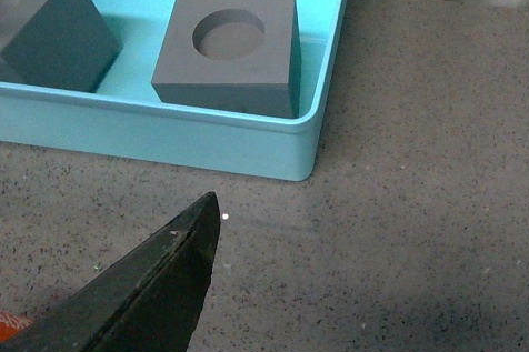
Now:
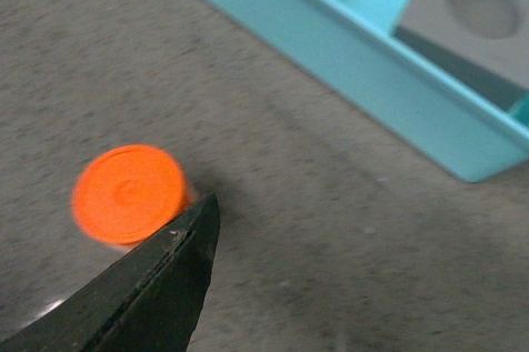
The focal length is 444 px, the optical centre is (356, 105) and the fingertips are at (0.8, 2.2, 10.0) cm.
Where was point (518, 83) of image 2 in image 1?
[275, 82]
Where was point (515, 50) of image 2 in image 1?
[264, 57]
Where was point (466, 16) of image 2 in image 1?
[220, 48]
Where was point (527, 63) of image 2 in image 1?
[278, 62]
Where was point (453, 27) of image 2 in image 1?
[205, 63]
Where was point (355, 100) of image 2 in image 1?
[173, 162]
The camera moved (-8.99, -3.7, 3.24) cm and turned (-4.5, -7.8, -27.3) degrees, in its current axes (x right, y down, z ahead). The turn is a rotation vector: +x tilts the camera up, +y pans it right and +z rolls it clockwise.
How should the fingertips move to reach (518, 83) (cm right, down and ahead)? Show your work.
Match in image 1: (275, 82)
Lens distortion: small
With the camera's turn undone = (275, 82) rotated by (4.5, 7.8, 27.3) degrees = (361, 28)
Disparity in x = 361 - 518 = -157 px
Pixels from centre = 361 - 356 = 5 px
Depth = (focal length × move right - pixels from centre × move ahead) / disparity = (444 × (-8.99) - 5 × 3.24) / (-157) = (-3991.56 - 16.2) / (-157) = -4007.76 / (-157) = 25.5 cm
Right of the camera = (x - centre x) × depth / focal length = (518 - 356) × 25.5 / 444 = 9.3 cm
Down from the camera = (y - centre y) × depth / focal length = (83 - 105) × 25.5 / 444 = -1.3 cm
From the fingertips = (right, down, depth) - fingertips = (9.3, -1.3, 25.5) - (0.8, 2.2, 10.0) = (8.5, -3.5, 15.5) cm
Between the fingers? no
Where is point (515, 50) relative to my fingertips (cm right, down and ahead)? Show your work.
Match in image 1: (264, 57)
Lens distortion: small
With the camera's turn undone = (264, 57) rotated by (4.5, 7.8, 27.3) degrees = (363, 1)
Disparity in x = 363 - 515 = -152 px
Pixels from centre = 363 - 356 = 7 px
Depth = (focal length × move right - pixels from centre × move ahead) / disparity = (444 × (-8.99) - 7 × 3.24) / (-152) = (-3991.56 - 22.68) / (-152) = -4014.24 / (-152) = 26.4 cm
Right of the camera = (x - centre x) × depth / focal length = (515 - 356) × 26.4 / 444 = 9.5 cm
Down from the camera = (y - centre y) × depth / focal length = (50 - 105) × 26.4 / 444 = -3.3 cm
From the fingertips = (right, down, depth) - fingertips = (9.5, -3.3, 26.4) - (0.8, 2.2, 10.0) = (8.7, -5.5, 16.4) cm
Between the fingers? no
